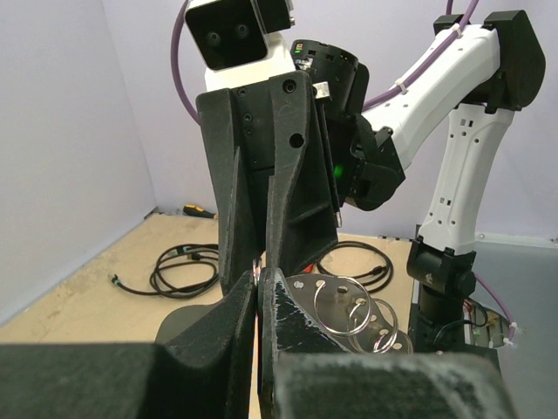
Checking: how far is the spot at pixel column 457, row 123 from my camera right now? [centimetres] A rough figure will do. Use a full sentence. From where the picture was taken, the spot at pixel column 457, row 123 is about 46 centimetres away.
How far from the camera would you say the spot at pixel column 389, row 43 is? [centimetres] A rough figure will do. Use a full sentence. The spot at pixel column 389, row 43 lies at roughly 70 centimetres from the camera.
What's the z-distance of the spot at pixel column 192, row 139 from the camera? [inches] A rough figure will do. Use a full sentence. Relative to the camera, the spot at pixel column 192, row 139 sits at a depth of 38 inches.
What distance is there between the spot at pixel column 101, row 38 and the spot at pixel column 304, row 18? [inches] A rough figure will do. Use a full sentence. The real-world distance between the spot at pixel column 101, row 38 and the spot at pixel column 304, row 18 is approximately 20 inches.
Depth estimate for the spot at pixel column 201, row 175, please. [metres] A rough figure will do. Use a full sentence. From where the picture was taken, the spot at pixel column 201, row 175 is about 1.01 metres away.
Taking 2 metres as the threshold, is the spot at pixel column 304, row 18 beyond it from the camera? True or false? false
